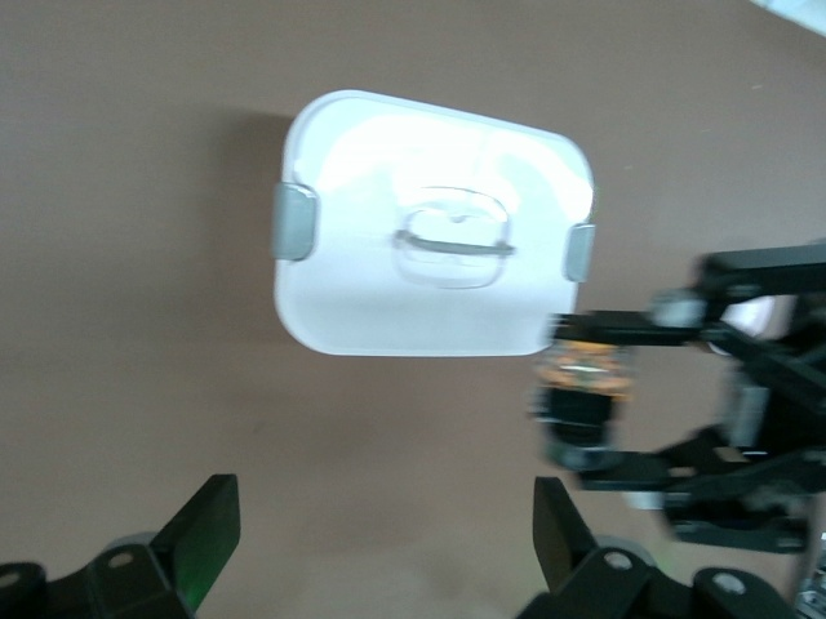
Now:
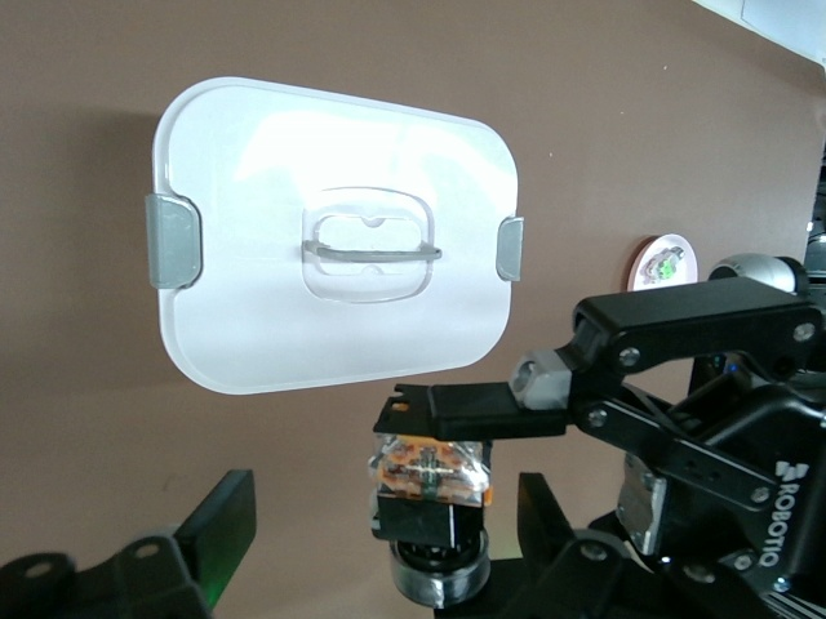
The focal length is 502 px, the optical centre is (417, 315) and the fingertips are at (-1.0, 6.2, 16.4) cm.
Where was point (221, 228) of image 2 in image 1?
[333, 214]
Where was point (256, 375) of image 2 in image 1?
[349, 340]
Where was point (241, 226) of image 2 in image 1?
[349, 213]
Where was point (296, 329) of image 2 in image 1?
[384, 304]
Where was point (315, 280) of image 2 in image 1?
[402, 265]
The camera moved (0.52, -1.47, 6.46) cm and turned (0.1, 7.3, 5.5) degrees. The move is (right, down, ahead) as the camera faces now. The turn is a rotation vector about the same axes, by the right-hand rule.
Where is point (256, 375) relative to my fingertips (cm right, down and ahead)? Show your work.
Same point in image 1: (349, 340)
Lens distortion: small
With the camera's turn undone = (349, 340) rotated by (-0.1, -7.3, -5.5) degrees = (285, 351)
Disparity in x = 285 - 256 = 29 px
Pixels from centre = 285 - 417 = -132 px
Depth = (focal length × move right - pixels from centre × move ahead) / disparity = (502 × 0.52 - (-132) × 6.46) / 29 = (261.04 - (-852.72)) / 29 = 1113.76 / 29 = 38.4 cm
Right of the camera = (x - centre x) × depth / focal length = (256 - 417) × 38.4 / 502 = -12.3 cm
Down from the camera = (y - centre y) × depth / focal length = (375 - 315) × 38.4 / 502 = 4.6 cm
Offset = (right, down, depth) - fingertips = (-12.3, 4.6, 38.4) - (-1.0, 6.2, 16.4) = (-11.3, -1.6, 22.0) cm
Between the fingers? no
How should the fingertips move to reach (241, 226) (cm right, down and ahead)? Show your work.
Same point in image 1: (349, 213)
Lens distortion: small
With the camera's turn undone = (349, 213) rotated by (-0.1, -7.3, -5.5) degrees = (273, 221)
Disparity in x = 273 - 241 = 32 px
Pixels from centre = 273 - 417 = -144 px
Depth = (focal length × move right - pixels from centre × move ahead) / disparity = (502 × 0.52 - (-144) × 6.46) / 32 = (261.04 - (-930.24)) / 32 = 1191.28 / 32 = 37.2 cm
Right of the camera = (x - centre x) × depth / focal length = (241 - 417) × 37.2 / 502 = -13.0 cm
Down from the camera = (y - centre y) × depth / focal length = (226 - 315) × 37.2 / 502 = -6.6 cm
Offset = (right, down, depth) - fingertips = (-13.0, -6.6, 37.2) - (-1.0, 6.2, 16.4) = (-12.0, -12.8, 20.8) cm
Between the fingers? no
